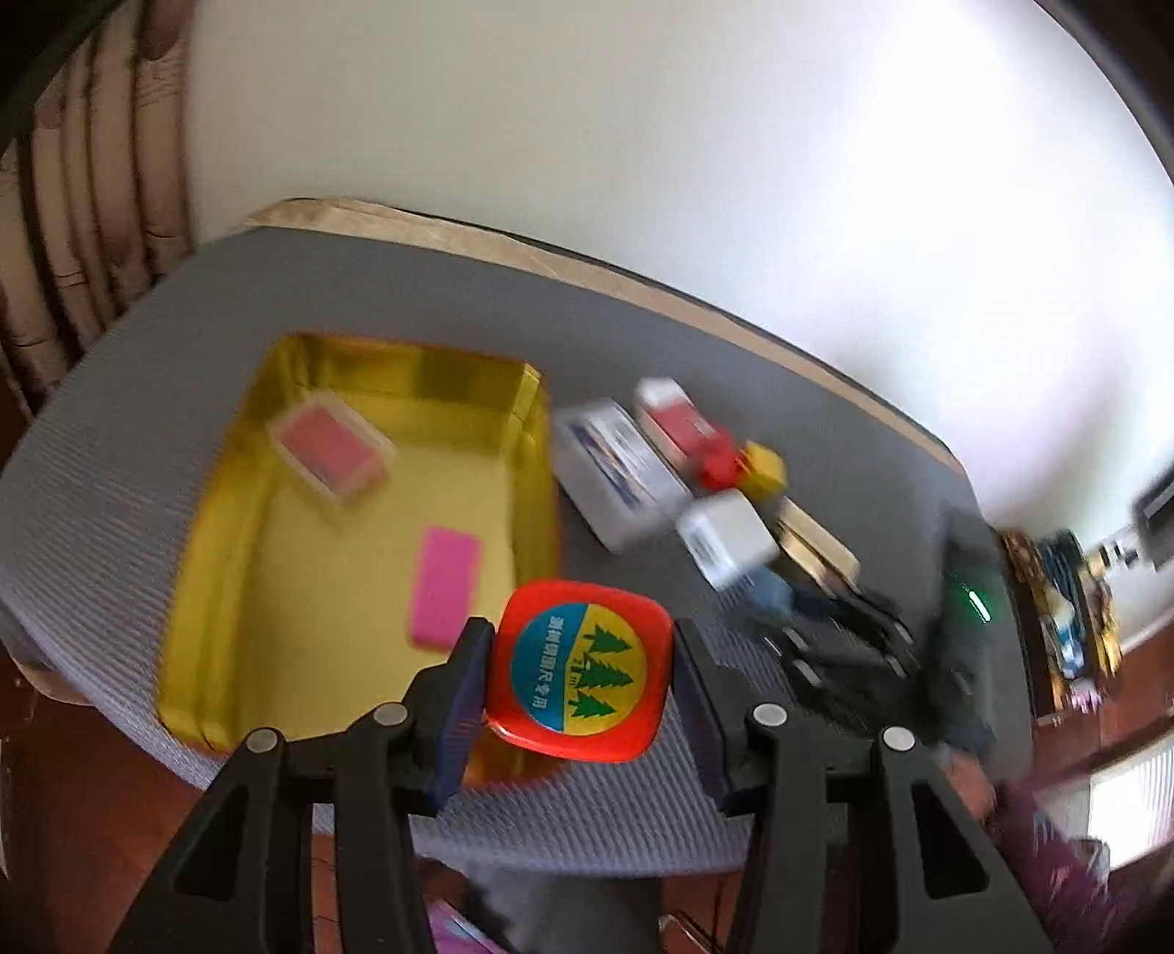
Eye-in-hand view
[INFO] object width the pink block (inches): 1.2
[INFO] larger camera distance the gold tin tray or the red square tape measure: gold tin tray
